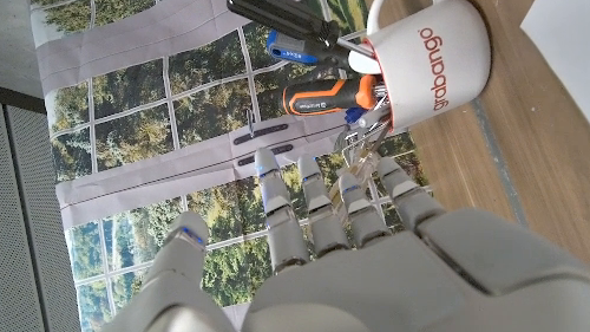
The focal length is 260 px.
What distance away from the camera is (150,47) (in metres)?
0.69

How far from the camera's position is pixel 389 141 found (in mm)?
541

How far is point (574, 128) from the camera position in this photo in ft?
0.55

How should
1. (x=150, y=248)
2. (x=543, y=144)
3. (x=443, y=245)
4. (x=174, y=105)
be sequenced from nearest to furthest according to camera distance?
(x=443, y=245)
(x=543, y=144)
(x=150, y=248)
(x=174, y=105)

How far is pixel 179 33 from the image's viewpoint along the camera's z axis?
687 millimetres

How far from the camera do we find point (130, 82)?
2.180ft

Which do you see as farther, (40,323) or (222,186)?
(40,323)

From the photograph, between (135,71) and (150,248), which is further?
(135,71)

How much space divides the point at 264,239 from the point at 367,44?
0.40 metres

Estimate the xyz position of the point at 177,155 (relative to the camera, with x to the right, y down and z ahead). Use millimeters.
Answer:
(-265, -20, 600)

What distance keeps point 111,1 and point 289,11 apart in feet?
2.64

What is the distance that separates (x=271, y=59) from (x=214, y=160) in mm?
251

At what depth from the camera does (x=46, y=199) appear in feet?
4.11

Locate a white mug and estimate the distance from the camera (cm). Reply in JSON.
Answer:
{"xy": [428, 62], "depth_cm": 22.5}

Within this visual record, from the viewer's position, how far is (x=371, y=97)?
0.28m

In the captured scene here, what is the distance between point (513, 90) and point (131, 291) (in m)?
0.70

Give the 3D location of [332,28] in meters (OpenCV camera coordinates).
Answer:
(0.030, -0.100, 0.217)

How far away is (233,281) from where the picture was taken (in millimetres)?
533
